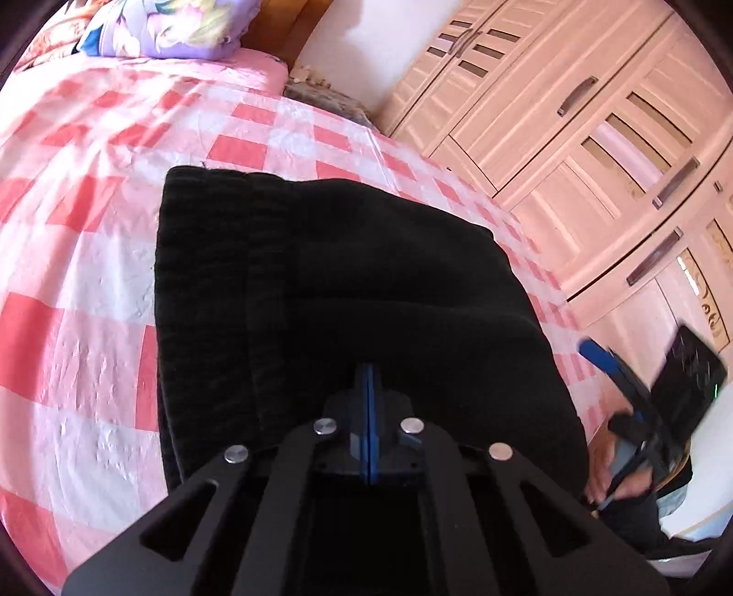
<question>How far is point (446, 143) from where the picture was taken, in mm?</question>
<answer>Approximately 980mm.</answer>
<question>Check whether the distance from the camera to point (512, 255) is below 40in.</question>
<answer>Yes.</answer>
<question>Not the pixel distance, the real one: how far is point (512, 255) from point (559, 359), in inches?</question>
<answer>Approximately 8.3in.</answer>
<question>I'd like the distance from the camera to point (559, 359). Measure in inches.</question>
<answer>Approximately 14.7in.</answer>
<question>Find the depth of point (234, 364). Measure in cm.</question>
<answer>Approximately 8.7cm.</answer>
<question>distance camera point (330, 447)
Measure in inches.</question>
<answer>Approximately 2.8in.</answer>
